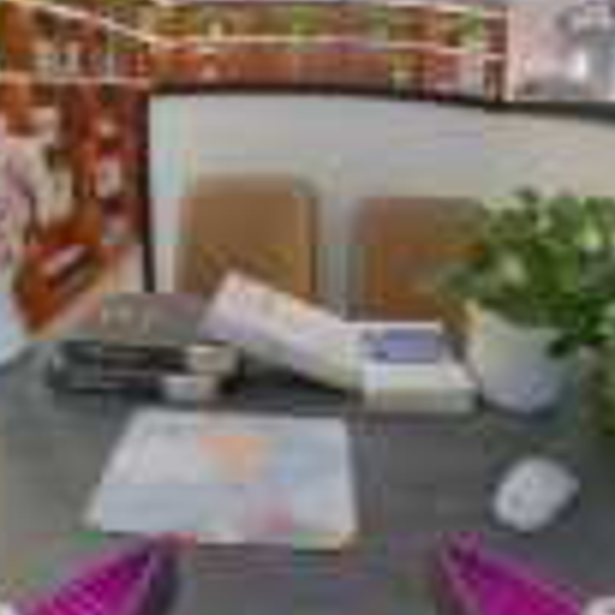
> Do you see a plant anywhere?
Yes
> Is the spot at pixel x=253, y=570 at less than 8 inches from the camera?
No
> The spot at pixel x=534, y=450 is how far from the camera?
21.8 inches
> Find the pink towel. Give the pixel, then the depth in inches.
Not in frame
